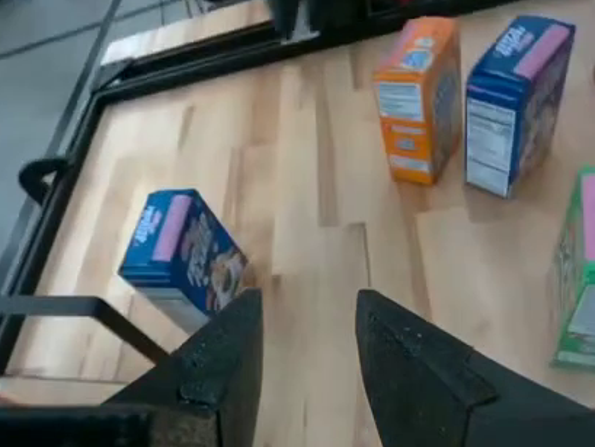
[INFO] the point at (376, 367) camera distance (cm): 9.2
[INFO] the point at (421, 357)/the point at (376, 73) closer to camera: point at (421, 357)
[INFO] the point at (102, 42) depth estimate (cm): 274.2
[INFO] viewer distance to the point at (72, 370) (cm): 42.0
